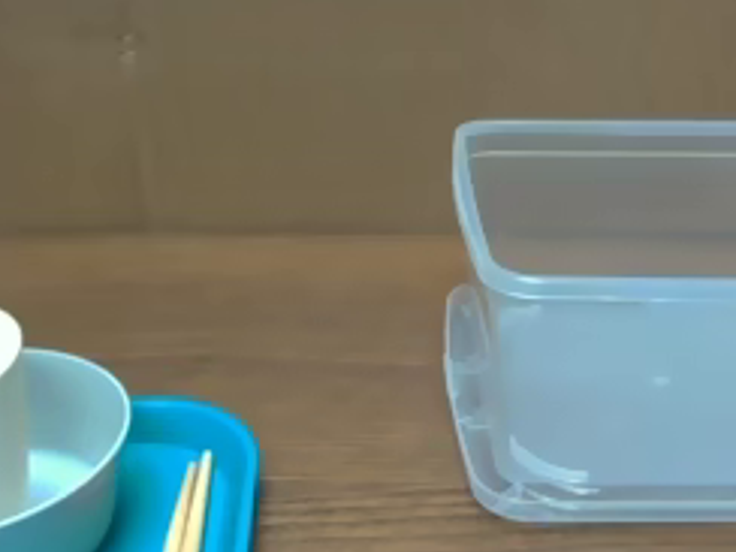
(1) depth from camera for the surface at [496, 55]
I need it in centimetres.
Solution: 59.0 centimetres
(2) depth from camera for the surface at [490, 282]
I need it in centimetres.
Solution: 34.9 centimetres
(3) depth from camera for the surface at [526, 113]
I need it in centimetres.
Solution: 60.6 centimetres
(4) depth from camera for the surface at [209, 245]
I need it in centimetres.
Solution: 62.8 centimetres
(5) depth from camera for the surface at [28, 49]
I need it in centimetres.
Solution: 59.4 centimetres
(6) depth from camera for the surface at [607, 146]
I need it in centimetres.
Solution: 48.6 centimetres
